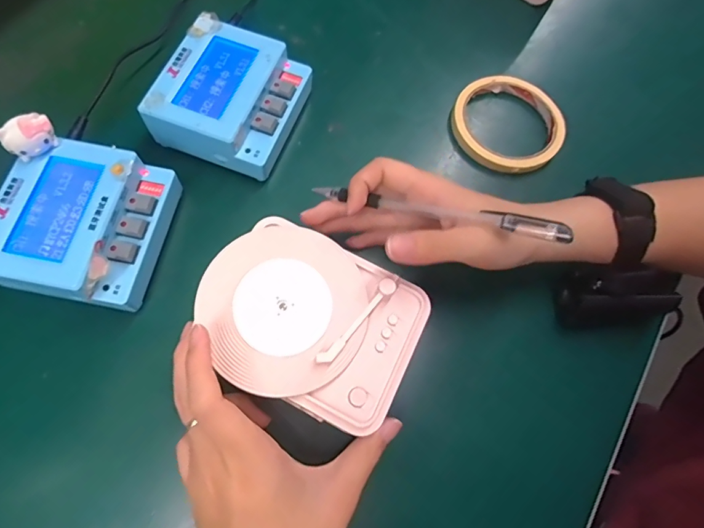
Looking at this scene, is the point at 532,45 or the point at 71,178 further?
the point at 532,45

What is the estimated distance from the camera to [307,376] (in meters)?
0.25

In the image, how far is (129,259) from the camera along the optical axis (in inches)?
10.72

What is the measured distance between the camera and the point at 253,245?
26.9cm

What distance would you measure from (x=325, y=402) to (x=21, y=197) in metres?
0.23

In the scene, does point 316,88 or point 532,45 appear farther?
point 532,45

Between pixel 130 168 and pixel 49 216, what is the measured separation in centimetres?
5.8

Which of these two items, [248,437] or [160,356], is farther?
[160,356]

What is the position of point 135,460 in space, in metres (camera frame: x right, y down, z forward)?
(-0.139, 0.124, 0.273)

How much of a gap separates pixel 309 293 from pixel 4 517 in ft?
0.74

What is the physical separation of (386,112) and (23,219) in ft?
0.92

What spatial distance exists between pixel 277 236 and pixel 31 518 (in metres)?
0.22

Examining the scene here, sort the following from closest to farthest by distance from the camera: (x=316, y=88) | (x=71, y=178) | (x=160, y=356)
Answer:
(x=71, y=178)
(x=160, y=356)
(x=316, y=88)

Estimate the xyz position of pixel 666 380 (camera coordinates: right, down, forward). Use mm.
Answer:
(262, 96, 379)

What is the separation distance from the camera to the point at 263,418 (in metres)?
0.28

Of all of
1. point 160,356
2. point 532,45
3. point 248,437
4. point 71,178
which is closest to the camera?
point 248,437

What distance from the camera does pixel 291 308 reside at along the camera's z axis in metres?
0.26

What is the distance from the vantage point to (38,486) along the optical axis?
262mm

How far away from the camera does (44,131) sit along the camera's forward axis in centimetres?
26.0

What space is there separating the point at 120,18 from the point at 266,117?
0.702 ft

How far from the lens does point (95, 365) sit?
29.5cm

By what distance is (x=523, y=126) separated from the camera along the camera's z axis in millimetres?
380

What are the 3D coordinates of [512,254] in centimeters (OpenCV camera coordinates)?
(9.2, -0.6, 25.2)
